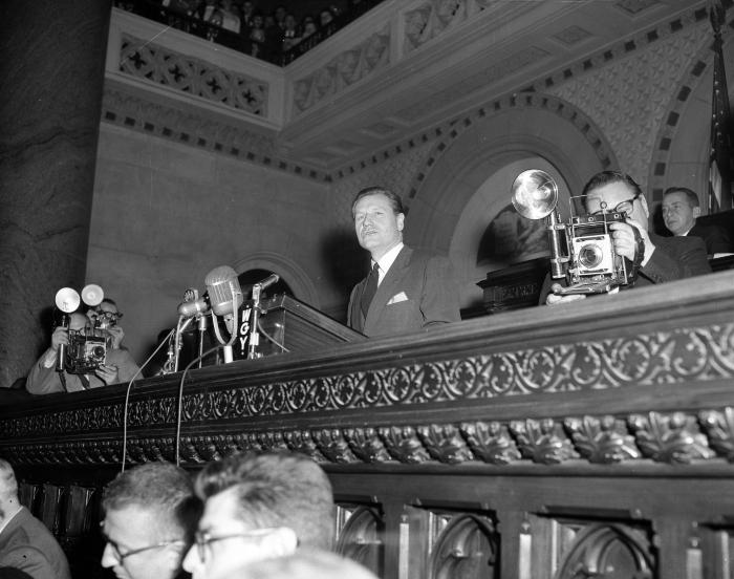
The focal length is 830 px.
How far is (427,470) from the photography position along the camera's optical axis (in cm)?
202

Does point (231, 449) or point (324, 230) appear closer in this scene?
point (231, 449)

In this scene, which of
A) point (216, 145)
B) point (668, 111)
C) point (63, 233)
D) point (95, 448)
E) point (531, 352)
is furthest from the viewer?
point (216, 145)

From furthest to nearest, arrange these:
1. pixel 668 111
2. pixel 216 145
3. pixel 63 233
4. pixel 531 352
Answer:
pixel 216 145
pixel 668 111
pixel 63 233
pixel 531 352

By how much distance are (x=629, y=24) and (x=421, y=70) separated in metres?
2.25

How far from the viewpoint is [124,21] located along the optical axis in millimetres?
9766

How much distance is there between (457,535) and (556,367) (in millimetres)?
547

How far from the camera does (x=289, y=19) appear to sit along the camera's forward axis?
455 inches

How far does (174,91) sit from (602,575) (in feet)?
30.1

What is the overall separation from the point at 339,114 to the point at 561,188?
9.65ft

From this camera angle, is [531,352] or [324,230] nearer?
[531,352]

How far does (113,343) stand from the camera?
4797mm

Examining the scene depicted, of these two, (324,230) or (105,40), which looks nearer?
(105,40)

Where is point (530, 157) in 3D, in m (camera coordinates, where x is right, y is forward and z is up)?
(1.77, 9.02, 1.43)

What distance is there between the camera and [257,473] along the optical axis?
150cm

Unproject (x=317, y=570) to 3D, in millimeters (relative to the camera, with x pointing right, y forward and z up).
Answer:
(-62, 1039, -352)

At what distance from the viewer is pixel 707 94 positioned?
718cm

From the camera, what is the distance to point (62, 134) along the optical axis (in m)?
6.21

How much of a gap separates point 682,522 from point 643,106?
22.1 feet

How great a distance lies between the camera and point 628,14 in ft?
24.5

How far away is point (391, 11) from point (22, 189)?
5122 millimetres

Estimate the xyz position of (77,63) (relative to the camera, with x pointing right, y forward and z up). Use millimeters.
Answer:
(-2258, 6453, 1760)

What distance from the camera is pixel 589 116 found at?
811 centimetres
